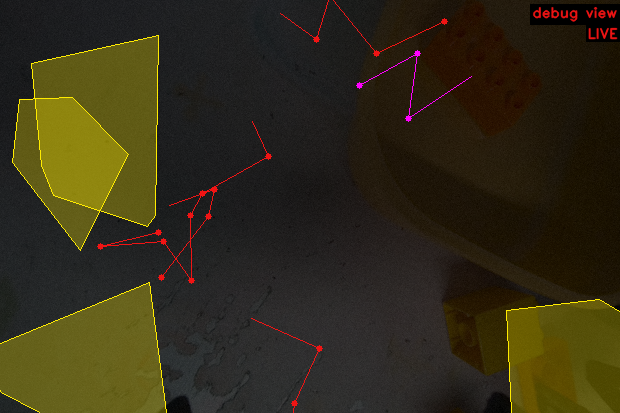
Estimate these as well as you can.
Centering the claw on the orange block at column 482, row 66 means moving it 83 mm right and 90 mm up.
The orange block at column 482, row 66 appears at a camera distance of 166 mm.
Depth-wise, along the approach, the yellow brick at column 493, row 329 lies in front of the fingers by 60 mm.
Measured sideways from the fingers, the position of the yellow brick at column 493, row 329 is 86 mm right.
